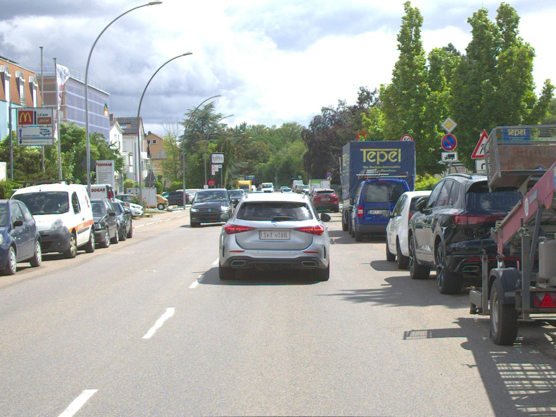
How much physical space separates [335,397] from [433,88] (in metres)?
51.2

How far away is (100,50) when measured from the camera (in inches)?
2112

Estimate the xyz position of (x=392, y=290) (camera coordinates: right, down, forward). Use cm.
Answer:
(173, 123, 1796)

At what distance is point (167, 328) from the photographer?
12.9 meters

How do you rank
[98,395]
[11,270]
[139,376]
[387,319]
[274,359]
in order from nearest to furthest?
[98,395]
[139,376]
[274,359]
[387,319]
[11,270]

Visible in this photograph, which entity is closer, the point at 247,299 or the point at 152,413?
the point at 152,413

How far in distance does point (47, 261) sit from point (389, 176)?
12.4m

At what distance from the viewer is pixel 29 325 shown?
44.0 feet

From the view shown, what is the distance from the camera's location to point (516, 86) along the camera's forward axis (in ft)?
169

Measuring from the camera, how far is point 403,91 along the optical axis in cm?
5974

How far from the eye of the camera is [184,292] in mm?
17498

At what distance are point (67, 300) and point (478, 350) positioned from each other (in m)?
7.35

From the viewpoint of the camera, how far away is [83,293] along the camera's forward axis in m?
17.8

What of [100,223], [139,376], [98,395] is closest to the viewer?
[98,395]

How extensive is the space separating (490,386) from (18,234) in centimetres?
1491

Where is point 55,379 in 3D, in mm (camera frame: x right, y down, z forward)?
(-1799, 1372, 9633)

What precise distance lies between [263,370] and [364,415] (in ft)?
6.87

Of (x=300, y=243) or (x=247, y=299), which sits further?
(x=300, y=243)

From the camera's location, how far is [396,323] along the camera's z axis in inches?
537

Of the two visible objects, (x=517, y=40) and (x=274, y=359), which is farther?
(x=517, y=40)

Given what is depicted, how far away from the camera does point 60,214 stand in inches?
1112

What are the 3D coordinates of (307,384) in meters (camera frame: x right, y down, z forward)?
(0.23, 1.37, 9.37)

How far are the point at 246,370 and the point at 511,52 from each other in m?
44.8
